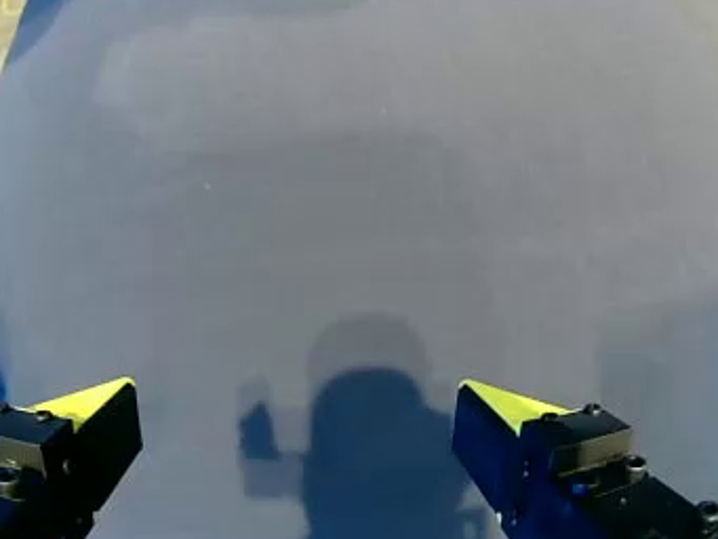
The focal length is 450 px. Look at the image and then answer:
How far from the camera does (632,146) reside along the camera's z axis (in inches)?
11.12

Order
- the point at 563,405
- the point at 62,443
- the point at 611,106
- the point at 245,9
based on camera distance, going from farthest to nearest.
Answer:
the point at 245,9 → the point at 611,106 → the point at 563,405 → the point at 62,443

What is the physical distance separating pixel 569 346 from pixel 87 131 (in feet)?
1.284

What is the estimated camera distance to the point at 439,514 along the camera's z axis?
242mm

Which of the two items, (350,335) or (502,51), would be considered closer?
(350,335)

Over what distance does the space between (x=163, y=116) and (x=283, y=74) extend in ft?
0.320

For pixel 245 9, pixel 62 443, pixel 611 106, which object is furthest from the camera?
pixel 245 9

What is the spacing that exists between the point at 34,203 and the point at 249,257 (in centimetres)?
19.8

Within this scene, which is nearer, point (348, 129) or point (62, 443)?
point (62, 443)

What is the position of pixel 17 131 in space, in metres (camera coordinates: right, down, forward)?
(-0.310, -0.122, 0.302)

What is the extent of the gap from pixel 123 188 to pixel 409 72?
22.7cm

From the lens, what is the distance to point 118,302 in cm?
27.1

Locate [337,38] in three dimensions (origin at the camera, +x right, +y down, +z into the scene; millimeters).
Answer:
(-12, -175, 305)

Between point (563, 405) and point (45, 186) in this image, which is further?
point (45, 186)

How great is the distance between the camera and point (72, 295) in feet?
0.893

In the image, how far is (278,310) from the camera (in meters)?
0.268

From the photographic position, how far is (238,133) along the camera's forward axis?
29.2cm

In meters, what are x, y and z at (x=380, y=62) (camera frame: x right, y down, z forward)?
(0.019, -0.151, 0.300)

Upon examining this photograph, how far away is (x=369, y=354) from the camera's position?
262 mm

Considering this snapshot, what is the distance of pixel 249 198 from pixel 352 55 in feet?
0.437

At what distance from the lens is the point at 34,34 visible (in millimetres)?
326

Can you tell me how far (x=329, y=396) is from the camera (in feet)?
0.845

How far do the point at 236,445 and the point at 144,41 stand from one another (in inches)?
13.11
